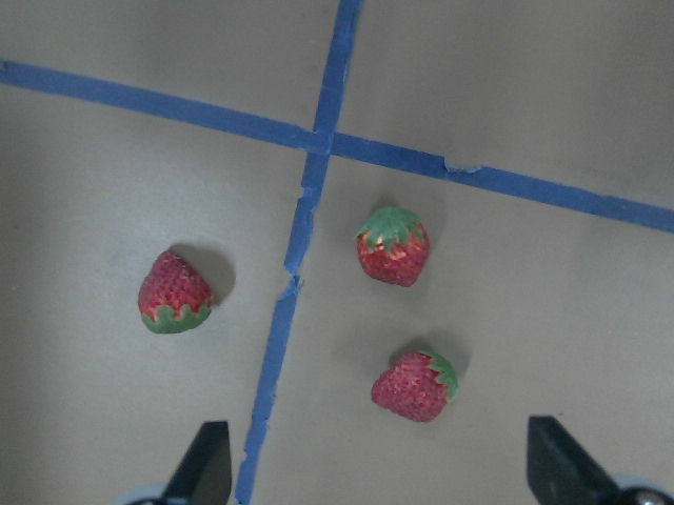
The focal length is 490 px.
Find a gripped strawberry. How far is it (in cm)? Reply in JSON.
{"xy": [174, 297], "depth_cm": 20.5}
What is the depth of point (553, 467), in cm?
12.8
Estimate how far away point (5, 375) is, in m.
0.251
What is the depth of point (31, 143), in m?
0.213
